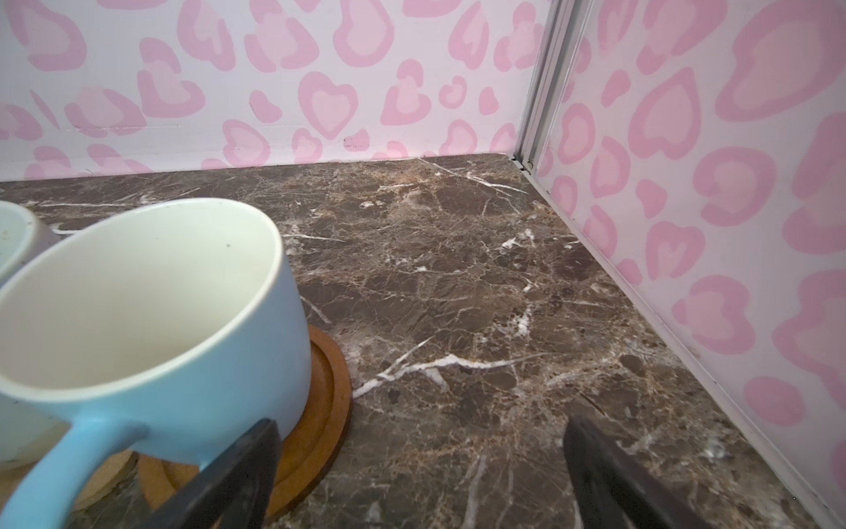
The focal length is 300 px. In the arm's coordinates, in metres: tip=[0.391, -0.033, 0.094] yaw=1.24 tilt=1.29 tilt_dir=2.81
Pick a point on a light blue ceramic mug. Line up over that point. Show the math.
Light blue ceramic mug: pixel (154, 329)
Going straight down, the gripper lands at: (413, 499)
Gap right in the image ≈ -0.122 m
Gap up in the image ≈ 0.047 m
Image right, in the arm's axes = (cos(yaw), sin(yaw)) = (cos(1.24), sin(1.24)) = (0.325, 0.946)
Image up, in the arm's axes = (-sin(yaw), cos(yaw)) = (-0.946, 0.325)
Move = gap right × image right + gap up × image up = -0.122 × (0.325, 0.946) + 0.047 × (-0.946, 0.325) = (-0.084, -0.100) m
New position = tip + move = (0.391, -0.033) + (-0.084, -0.100) = (0.307, -0.133) m
Distance to move = √((-0.084)² + (-0.100)²) = 0.131 m
Already lined up (within 0.02 m)? 0.131 ≥ 0.02, so no
